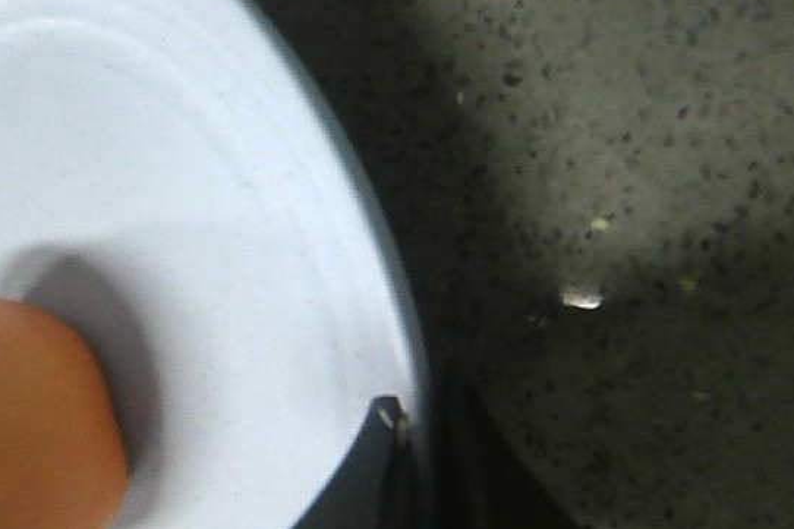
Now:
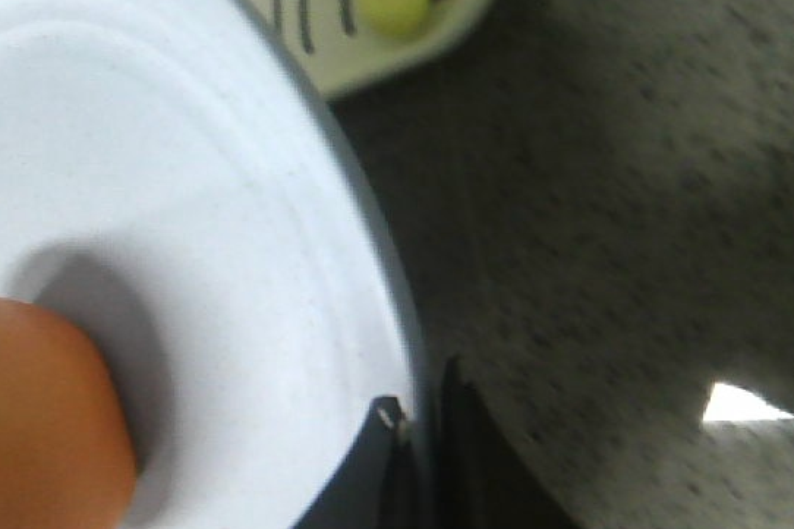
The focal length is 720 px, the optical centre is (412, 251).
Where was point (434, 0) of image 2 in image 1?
out of view
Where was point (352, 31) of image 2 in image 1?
out of view
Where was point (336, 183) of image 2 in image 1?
moved
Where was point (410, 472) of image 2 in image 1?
on the gripper
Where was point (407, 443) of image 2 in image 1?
on the gripper
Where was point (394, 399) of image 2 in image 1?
on the gripper
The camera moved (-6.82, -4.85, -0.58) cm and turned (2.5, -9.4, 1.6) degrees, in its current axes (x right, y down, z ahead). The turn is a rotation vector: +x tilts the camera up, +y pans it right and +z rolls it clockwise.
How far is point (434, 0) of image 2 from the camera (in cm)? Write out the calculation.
Same point in image 1: out of view, so can't triangulate
Depth by eye ≈ 18.7 cm
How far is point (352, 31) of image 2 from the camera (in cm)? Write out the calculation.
Same point in image 1: out of view, so can't triangulate
Depth by eye ≈ 20.7 cm
